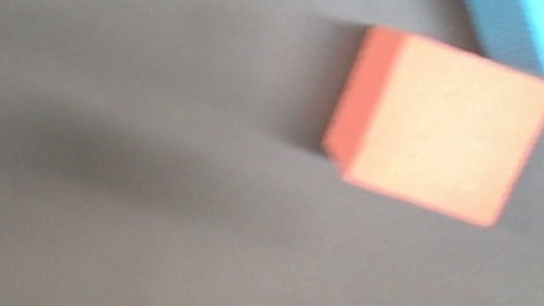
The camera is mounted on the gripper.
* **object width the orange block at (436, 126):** 8.0 cm
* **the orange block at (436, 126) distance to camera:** 23.4 cm
